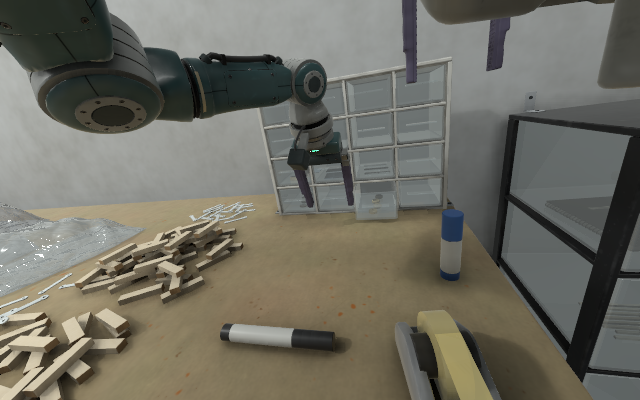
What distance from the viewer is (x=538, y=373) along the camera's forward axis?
0.714 feet

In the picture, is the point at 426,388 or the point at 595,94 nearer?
the point at 426,388

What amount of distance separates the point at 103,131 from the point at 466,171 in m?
0.841

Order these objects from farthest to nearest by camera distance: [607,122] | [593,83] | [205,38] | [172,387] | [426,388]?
[205,38] → [593,83] → [607,122] → [172,387] → [426,388]

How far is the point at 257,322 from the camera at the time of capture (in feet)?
1.041

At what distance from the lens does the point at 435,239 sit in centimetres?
43.8

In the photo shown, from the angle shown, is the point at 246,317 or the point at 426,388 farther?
the point at 246,317

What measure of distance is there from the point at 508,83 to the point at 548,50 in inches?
4.00

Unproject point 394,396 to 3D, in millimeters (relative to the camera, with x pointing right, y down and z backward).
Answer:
(66, 173, -217)

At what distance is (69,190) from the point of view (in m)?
1.159

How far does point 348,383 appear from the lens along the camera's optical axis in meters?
0.232

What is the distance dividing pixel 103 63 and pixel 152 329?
32.1 cm

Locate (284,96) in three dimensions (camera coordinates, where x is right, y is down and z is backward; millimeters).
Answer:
(-46, -134, -319)

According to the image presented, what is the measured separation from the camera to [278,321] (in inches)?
12.36

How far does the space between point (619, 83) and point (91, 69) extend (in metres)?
0.285

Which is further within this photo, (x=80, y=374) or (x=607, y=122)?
(x=607, y=122)

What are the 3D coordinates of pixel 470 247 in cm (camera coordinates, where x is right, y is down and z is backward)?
(24.6, 7.8, -40.2)

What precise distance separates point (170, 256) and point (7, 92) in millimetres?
1297

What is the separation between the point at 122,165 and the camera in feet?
3.400

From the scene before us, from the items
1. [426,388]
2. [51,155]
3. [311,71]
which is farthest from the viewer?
[51,155]

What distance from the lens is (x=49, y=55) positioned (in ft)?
0.513

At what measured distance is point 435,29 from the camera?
2.123ft

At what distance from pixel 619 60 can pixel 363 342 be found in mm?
281
